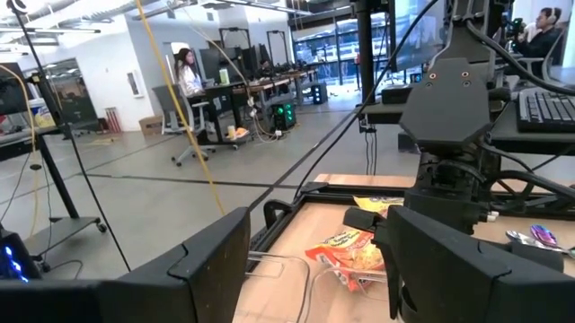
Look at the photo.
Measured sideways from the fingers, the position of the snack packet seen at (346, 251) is 3.1 inches to the right.
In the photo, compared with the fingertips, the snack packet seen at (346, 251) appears lower.
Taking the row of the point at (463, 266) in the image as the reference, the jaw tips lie above it.
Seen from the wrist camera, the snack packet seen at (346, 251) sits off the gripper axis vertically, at 9.3 inches down.
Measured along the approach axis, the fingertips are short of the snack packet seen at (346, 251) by 11.6 inches.
